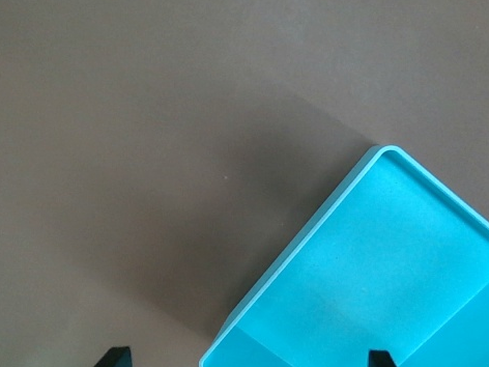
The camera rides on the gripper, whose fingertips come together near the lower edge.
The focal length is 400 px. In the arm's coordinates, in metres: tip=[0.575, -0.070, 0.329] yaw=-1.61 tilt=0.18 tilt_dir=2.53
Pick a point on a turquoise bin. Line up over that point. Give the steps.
Turquoise bin: at (396, 269)
Going straight down, the gripper lands at: (295, 191)
Gap right in the picture ≈ 0.125 m
Gap up in the picture ≈ -0.095 m
Picture right, in the arm's axes = (cos(yaw), sin(yaw)) = (cos(-1.61), sin(-1.61)) = (-0.039, -0.999)
Picture up, in the arm's axes = (-sin(yaw), cos(yaw)) = (0.999, -0.039)
Move = gap right × picture right + gap up × picture up = 0.125 × (-0.039, -0.999) + (-0.095) × (0.999, -0.039) = (-0.100, -0.121) m
Target = tip + move = (0.575, -0.070) + (-0.100, -0.121) = (0.475, -0.191) m
Length of the move = √((-0.100)² + (-0.121)²) = 0.157 m
Already lined up (within 0.02 m)? 0.157 ≥ 0.02, so no
